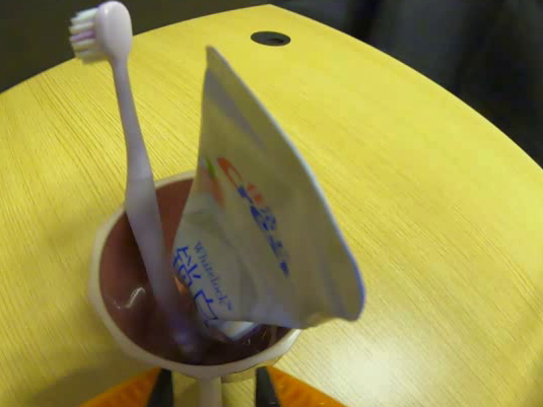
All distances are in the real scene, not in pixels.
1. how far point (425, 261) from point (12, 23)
About 47.7 cm.
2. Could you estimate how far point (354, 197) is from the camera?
Approximately 25.8 cm.
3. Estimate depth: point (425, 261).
The depth is 23.4 cm.
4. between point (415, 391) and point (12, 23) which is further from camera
Point (12, 23) sits farther back.
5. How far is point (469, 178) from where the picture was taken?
About 29.7 cm from the camera.
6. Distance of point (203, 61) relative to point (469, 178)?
I'd say 32.8 cm.
